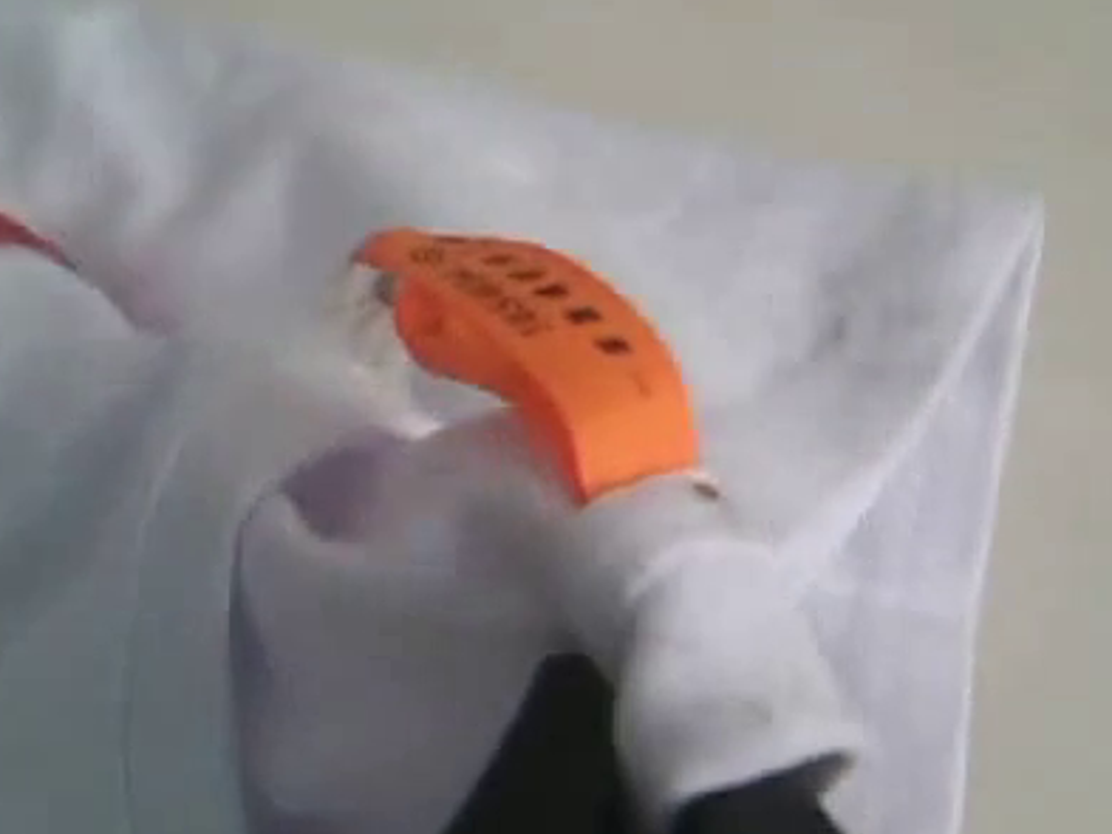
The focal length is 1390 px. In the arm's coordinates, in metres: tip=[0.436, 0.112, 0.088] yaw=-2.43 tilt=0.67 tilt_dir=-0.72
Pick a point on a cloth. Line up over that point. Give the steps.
Cloth: pixel (199, 168)
Spot straight below the gripper: (691, 780)
Error right in the picture ≈ -0.096 m
Error up in the picture ≈ 0.115 m
Picture right, in the arm's axes = (cos(yaw), sin(yaw)) = (cos(-2.43), sin(-2.43)) = (-0.757, -0.653)
Picture up, in the arm's axes = (-sin(yaw), cos(yaw)) = (0.653, -0.757)
Move = error right × picture right + error up × picture up = -0.096 × (-0.757, -0.653) + 0.115 × (0.653, -0.757) = (0.148, -0.024) m
Goal = tip + move = (0.436, 0.112) + (0.148, -0.024) = (0.584, 0.088) m
Distance to move = √(0.148² + (-0.024)²) = 0.150 m
Lined up before the move (within 0.02 m)? 0.150 ≥ 0.02, so no
